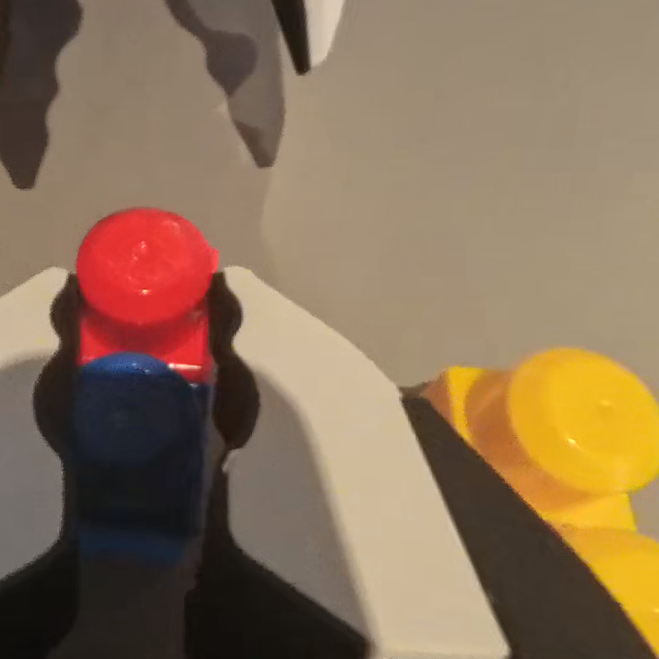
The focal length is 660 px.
Q1. How far off is the point at <20, 573> from whoever took this picture (centimetres)? Just the number.
A1. 6.2

Q2. In terms of depth, which comes first from the camera: the point at <405, 599> or the point at <475, 271>?
A2. point at <405, 599>

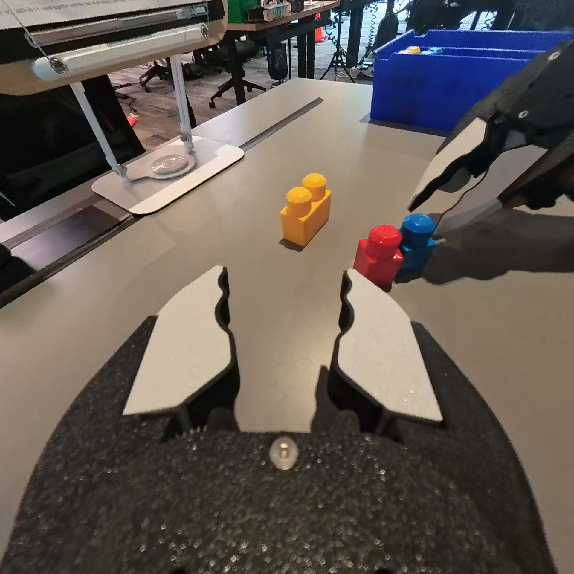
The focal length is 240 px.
Q3. How far off is the point at <443, 216> from whoever took this picture (centimetres)? Just the number.
A3. 23.0

Q4. In terms of depth, which comes first from the camera: the point at <479, 63> or the point at <424, 395>?
A4. point at <424, 395>

